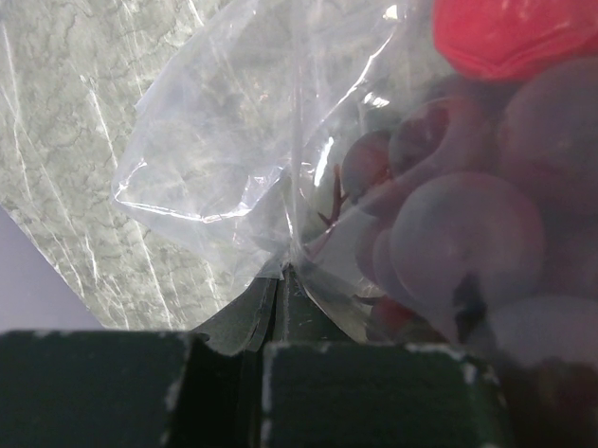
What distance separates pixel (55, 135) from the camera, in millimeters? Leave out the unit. 162
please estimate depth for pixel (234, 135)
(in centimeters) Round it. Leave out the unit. 12
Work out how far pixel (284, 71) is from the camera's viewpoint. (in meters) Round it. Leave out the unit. 0.11
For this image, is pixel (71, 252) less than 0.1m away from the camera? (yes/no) No.
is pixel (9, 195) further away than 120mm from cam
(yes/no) Yes.
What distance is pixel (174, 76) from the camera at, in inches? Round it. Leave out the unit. 5
